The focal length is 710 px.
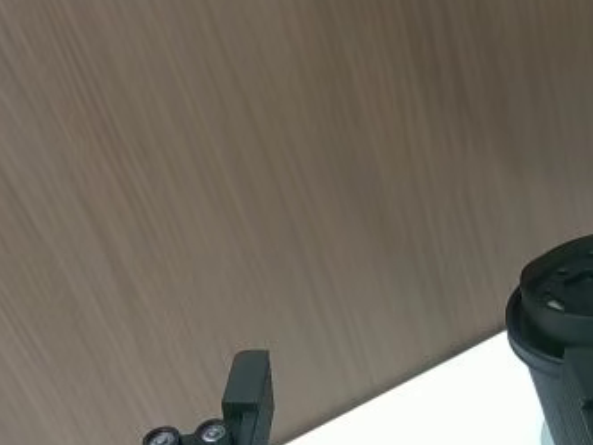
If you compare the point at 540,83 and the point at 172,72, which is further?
the point at 540,83

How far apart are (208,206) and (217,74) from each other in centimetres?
6.7

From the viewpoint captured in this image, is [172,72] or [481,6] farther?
[481,6]

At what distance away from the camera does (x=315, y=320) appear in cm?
41.1

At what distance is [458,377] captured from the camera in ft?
1.414

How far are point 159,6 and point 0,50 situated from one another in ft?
0.232

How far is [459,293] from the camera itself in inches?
17.21

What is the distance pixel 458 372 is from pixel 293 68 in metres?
0.214

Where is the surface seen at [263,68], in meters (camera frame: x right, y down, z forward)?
(-0.016, -0.077, 0.359)

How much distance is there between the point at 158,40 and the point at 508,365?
275 millimetres

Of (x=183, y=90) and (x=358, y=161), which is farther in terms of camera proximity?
(x=358, y=161)

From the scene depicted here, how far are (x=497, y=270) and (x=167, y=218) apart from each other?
210 mm

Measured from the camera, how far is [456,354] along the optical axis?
0.450m

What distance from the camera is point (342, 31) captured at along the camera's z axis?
0.365 metres

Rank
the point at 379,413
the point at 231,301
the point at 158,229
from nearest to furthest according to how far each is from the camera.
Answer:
1. the point at 158,229
2. the point at 231,301
3. the point at 379,413

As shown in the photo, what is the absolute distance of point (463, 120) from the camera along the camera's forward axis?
1.316ft

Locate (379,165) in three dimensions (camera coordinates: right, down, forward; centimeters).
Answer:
(4.7, -3.2, 39.4)

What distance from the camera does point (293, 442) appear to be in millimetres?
429

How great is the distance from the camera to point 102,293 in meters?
0.369

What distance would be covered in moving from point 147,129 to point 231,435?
0.217 metres

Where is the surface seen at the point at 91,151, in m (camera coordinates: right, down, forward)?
(-0.095, -0.034, 0.347)

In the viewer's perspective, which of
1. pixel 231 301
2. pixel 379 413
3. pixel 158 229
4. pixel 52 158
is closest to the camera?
pixel 52 158

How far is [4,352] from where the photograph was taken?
0.364 m
